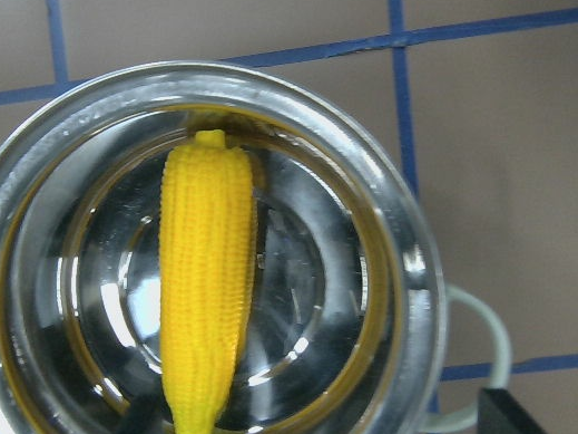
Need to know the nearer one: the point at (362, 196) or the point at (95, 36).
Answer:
the point at (362, 196)
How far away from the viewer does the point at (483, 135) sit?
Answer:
362 millimetres
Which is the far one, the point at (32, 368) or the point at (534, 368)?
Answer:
the point at (534, 368)
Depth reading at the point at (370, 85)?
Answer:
364 millimetres
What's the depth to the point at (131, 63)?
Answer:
372 millimetres
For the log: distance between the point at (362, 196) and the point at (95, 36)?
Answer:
247 millimetres
